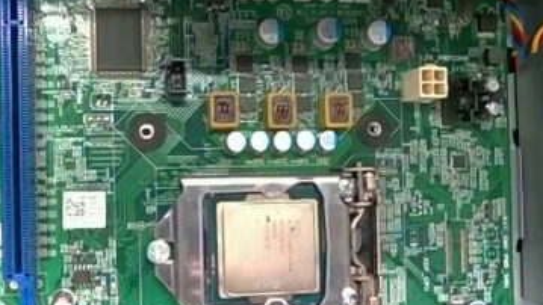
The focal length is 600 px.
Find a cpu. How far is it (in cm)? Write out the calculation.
Pixel: (268, 246)
Opposite edges: (218, 246), (319, 246)
Span in pixels = 319 - 218 = 101 px
Actual span ~ 3.2 cm
Depth = focal length * actual span / span in pixels = 600 * 3.2 / 101 = 19.0 cm
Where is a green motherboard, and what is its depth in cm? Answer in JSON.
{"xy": [133, 65], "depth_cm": 18.7}
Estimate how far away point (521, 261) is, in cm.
21.8
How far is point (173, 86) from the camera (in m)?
0.186
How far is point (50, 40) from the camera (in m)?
0.185
